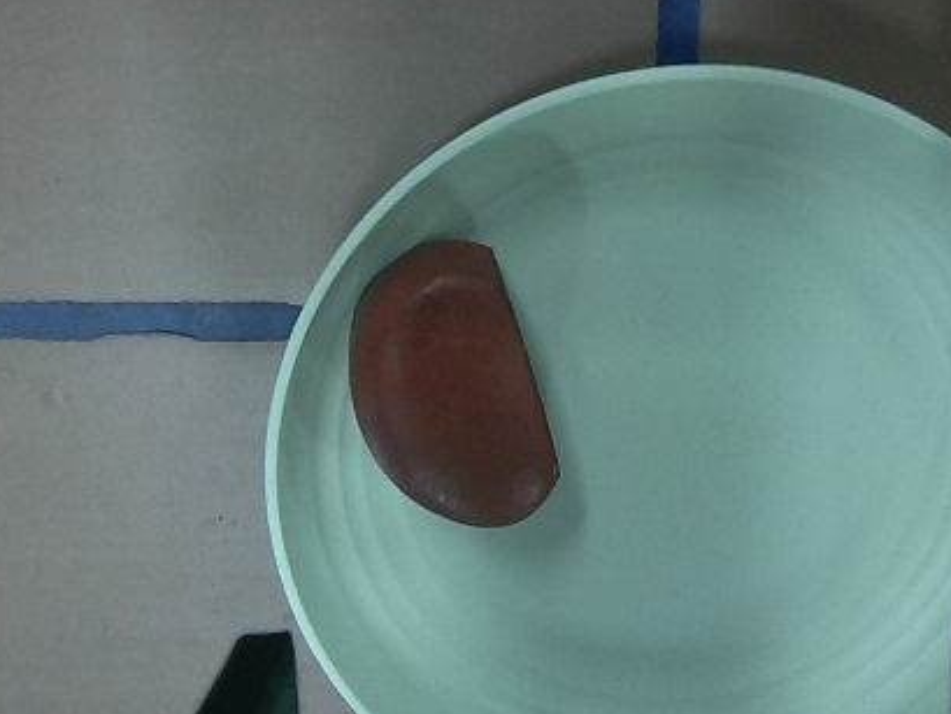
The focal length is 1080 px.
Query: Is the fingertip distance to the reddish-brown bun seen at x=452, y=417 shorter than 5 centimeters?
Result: no
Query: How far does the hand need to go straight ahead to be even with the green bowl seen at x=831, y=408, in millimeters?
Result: It's 113 millimeters.
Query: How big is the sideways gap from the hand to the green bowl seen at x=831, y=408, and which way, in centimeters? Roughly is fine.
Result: Something like 6 centimeters to the right.
